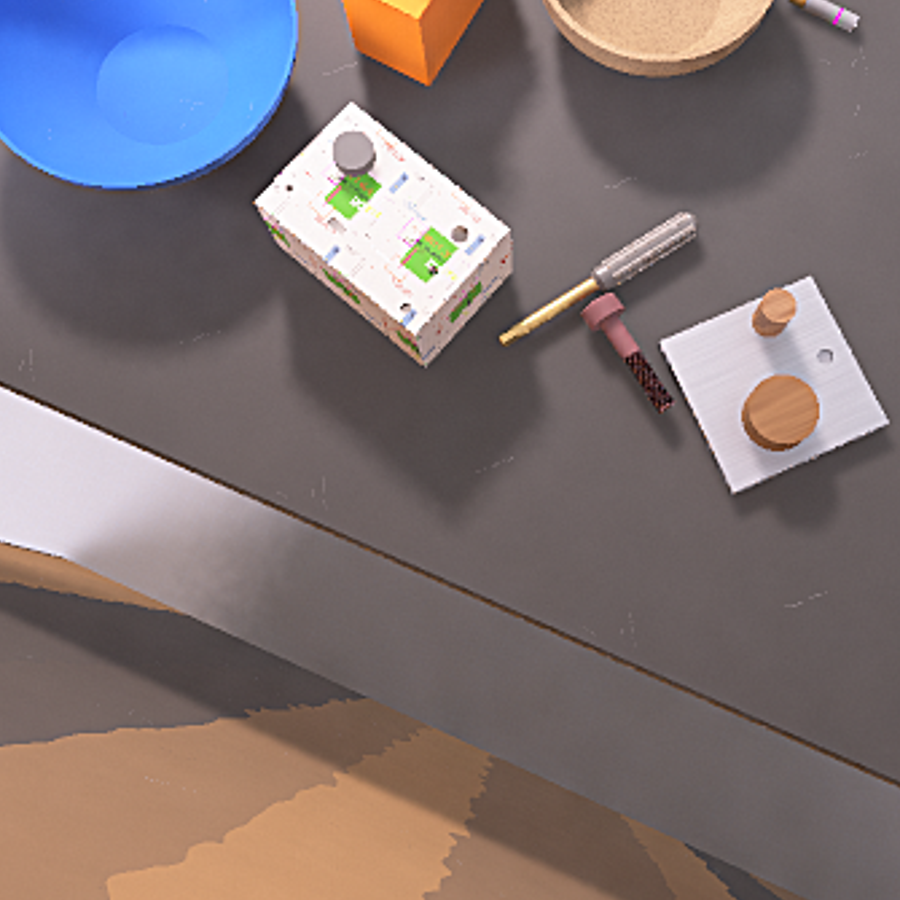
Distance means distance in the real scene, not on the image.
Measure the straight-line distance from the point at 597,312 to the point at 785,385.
11.3 cm

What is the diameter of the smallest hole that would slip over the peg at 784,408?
3.9 cm

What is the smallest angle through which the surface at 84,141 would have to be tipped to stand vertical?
52°

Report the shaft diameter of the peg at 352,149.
2.3 cm

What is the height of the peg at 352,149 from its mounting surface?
1.0 cm

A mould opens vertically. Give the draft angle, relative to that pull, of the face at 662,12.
90°

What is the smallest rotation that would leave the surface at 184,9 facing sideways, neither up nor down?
56°

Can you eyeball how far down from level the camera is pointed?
79°

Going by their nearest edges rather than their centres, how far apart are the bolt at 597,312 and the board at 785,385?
0.7 cm

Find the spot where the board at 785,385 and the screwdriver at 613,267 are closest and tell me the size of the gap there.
4.2 cm

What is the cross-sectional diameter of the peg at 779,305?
2.0 cm

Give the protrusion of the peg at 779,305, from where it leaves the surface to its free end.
3.0 cm

